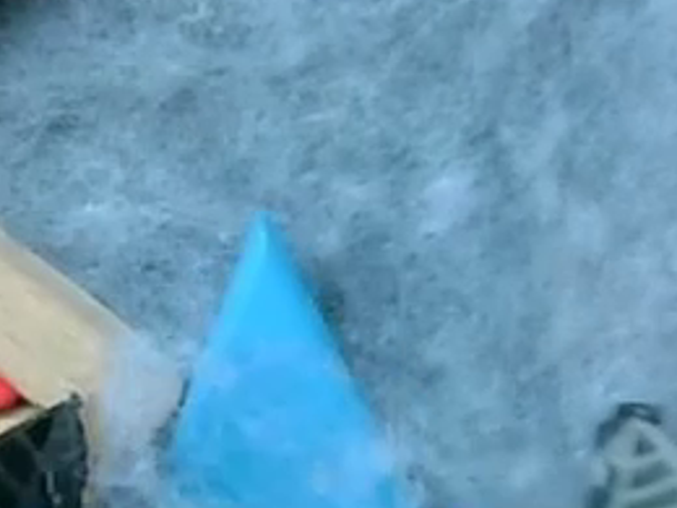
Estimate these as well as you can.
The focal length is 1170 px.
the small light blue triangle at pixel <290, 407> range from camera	12 centimeters.
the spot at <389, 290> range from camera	13 centimeters.
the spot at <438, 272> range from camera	13 centimeters.
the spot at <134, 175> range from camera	12 centimeters.
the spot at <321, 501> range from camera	12 centimeters.
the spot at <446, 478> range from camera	13 centimeters.
